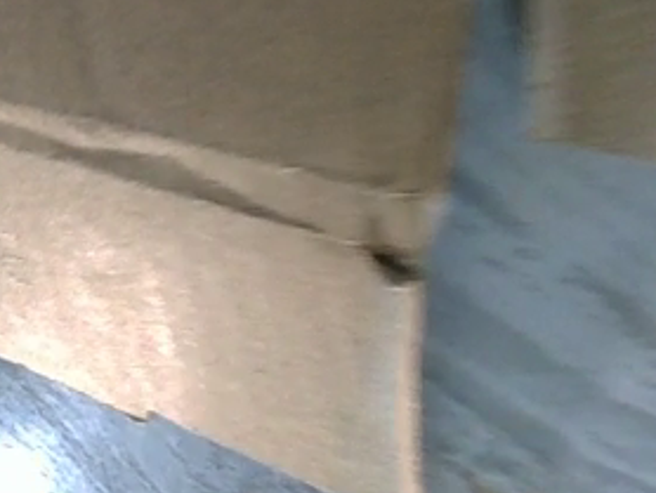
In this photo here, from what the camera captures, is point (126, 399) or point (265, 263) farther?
point (126, 399)

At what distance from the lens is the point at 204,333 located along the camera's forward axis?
12.9cm

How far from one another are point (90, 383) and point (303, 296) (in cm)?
5.3

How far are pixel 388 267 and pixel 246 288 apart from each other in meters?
0.02

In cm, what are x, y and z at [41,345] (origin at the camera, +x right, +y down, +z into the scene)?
(-4.9, 1.7, 15.3)

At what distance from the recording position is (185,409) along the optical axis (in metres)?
0.14

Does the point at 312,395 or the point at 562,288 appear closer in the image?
the point at 562,288

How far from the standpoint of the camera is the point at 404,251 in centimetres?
10.2

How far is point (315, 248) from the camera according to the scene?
0.363 ft

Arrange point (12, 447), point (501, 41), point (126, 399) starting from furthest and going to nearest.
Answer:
point (12, 447)
point (126, 399)
point (501, 41)

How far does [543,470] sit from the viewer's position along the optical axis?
4.57 inches

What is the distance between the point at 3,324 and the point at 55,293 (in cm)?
1.9

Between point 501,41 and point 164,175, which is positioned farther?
point 164,175

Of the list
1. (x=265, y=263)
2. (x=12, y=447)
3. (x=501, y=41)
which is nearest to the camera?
(x=501, y=41)

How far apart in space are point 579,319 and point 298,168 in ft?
0.11

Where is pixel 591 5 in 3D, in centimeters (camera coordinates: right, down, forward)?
(2.4, -2.2, 8.7)

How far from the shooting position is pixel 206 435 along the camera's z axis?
0.462 ft

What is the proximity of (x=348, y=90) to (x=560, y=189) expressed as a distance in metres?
0.02

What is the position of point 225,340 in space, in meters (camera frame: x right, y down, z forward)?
(-0.014, 0.013, 0.127)

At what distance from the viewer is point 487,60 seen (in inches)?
3.73

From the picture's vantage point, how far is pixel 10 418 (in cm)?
17.5

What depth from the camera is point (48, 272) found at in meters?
0.14
